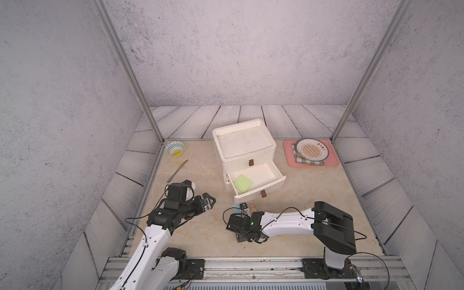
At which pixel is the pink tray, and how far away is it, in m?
(332, 160), 1.112 m
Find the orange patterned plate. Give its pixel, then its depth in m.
(313, 149), 1.160 m
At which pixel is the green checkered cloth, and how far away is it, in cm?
(298, 159), 110.4 cm
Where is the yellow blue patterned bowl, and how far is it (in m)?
(174, 148), 1.170 m
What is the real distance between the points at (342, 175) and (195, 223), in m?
0.85
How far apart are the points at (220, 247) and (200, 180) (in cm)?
37.2
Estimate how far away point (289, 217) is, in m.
0.53
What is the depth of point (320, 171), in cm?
106.6
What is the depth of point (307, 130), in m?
1.24
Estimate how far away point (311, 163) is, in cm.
108.3
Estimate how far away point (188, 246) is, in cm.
81.0
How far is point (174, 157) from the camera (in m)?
1.13
